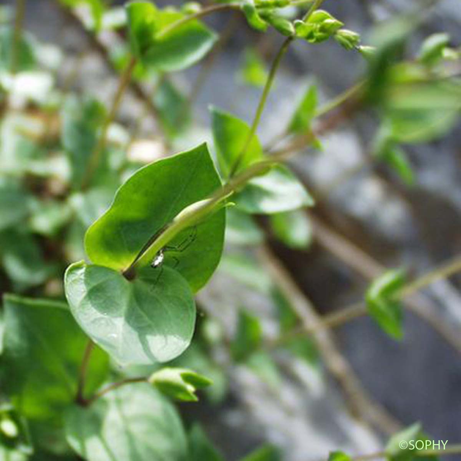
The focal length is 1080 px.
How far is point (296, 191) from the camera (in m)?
0.228
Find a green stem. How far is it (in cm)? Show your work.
Pixel: (262, 103)
Endpoints: (232, 176), (290, 36)
Span in the image = √((290 − 232)² + (176 − 36)²) = 152 px
Real span ≈ 2.8 cm
Distance = focal length × real span / span in the image = 1080 × 2.8 / 152 = 19.9 cm
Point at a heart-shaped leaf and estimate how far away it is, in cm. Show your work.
Pixel: (159, 211)
Endpoints: (90, 258), (220, 184)
Span in the image = √((220 − 90)² + (258 − 184)²) = 150 px
Real span ≈ 2.7 cm
Distance = focal length × real span / span in the image = 1080 × 2.7 / 150 = 19.4 cm
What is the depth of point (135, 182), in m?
0.186
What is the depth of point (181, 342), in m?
0.181
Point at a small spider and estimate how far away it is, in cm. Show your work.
Pixel: (172, 249)
Endpoints: (152, 267), (196, 232)
Span in the image = √((196 − 152)² + (267 − 232)²) = 56 px
Real span ≈ 1.0 cm
Distance = focal length × real span / span in the image = 1080 × 1.0 / 56 = 19.3 cm
